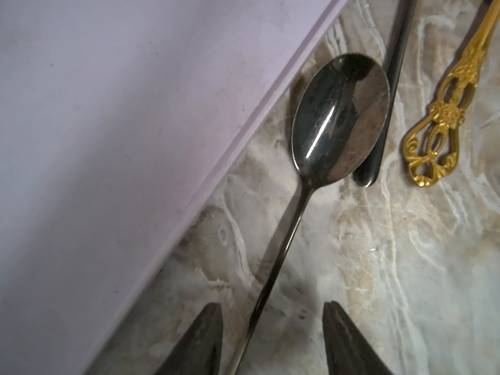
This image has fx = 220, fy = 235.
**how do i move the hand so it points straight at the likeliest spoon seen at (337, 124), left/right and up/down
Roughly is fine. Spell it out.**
Right by three centimetres, then up by seven centimetres.

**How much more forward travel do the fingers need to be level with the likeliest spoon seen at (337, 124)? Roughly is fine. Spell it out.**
Three centimetres.

